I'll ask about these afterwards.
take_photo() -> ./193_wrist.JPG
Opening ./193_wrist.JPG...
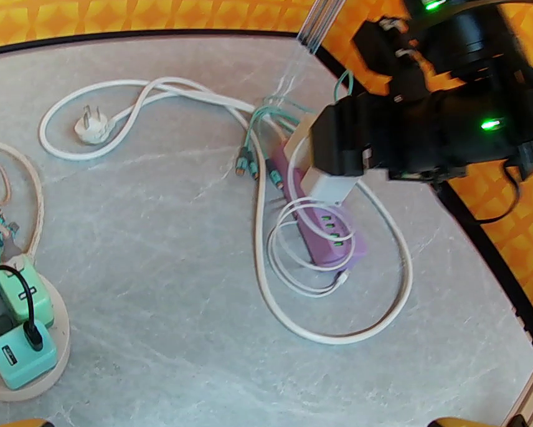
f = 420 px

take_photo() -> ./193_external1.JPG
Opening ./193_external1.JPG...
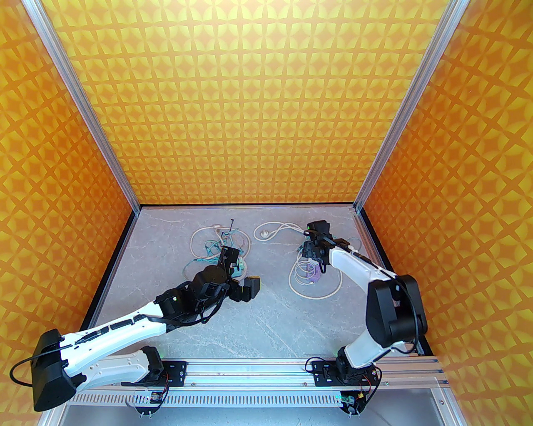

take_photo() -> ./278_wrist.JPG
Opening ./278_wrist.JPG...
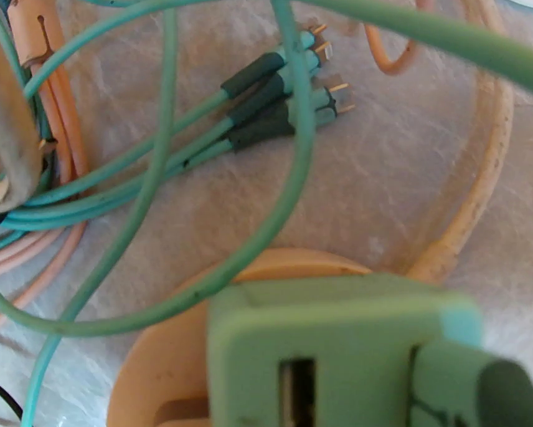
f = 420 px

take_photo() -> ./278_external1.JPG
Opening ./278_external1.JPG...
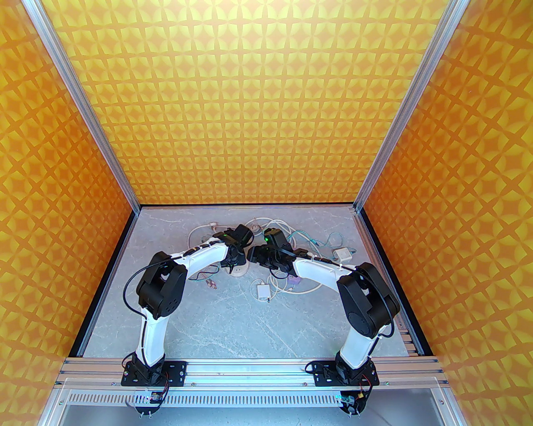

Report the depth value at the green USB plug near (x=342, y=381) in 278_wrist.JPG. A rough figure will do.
5 centimeters
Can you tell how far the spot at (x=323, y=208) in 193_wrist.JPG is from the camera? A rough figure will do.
43 centimeters
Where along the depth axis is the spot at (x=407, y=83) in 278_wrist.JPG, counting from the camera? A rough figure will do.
13 centimeters
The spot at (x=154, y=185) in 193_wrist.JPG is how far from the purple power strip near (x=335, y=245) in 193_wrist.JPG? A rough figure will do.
19 centimeters
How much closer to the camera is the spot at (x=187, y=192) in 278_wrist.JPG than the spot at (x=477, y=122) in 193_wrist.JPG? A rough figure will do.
11 centimeters
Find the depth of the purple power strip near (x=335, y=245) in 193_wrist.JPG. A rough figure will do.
42 centimeters
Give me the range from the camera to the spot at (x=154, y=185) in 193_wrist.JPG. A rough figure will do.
41 centimeters
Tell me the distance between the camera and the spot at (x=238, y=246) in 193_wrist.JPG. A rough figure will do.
40 centimeters
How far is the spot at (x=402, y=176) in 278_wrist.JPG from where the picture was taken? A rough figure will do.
13 centimeters
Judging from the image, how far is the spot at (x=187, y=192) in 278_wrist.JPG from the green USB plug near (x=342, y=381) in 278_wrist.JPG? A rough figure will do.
8 centimeters
